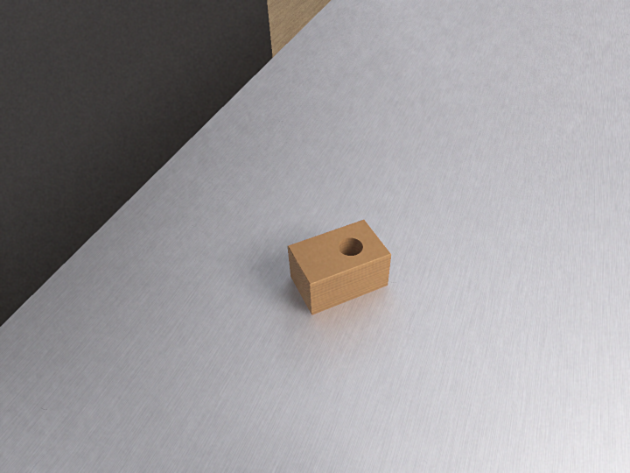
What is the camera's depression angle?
45 degrees
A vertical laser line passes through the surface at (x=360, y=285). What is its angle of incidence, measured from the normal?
90 degrees
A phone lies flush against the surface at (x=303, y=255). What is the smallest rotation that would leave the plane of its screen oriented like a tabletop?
0 degrees
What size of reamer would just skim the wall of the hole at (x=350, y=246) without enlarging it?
1.7 centimetres
